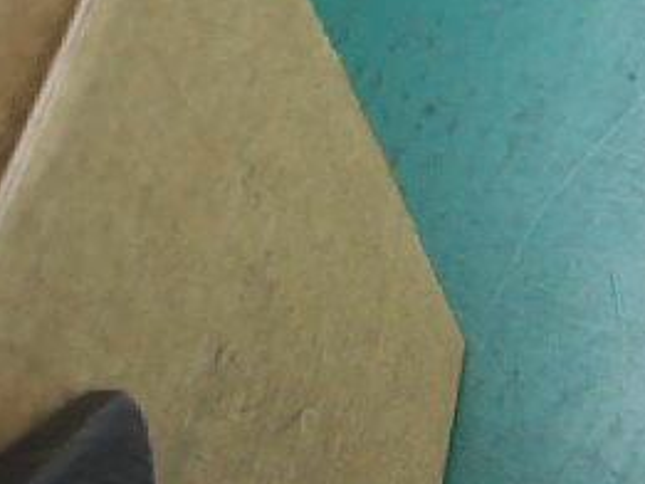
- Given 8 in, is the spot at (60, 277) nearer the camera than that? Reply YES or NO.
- YES
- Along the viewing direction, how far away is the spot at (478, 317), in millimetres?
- Around 291 mm
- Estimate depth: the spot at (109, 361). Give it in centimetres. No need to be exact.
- Around 13 cm
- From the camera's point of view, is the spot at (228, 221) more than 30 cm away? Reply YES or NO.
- NO
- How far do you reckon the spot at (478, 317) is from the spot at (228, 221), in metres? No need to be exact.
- Around 0.15 m
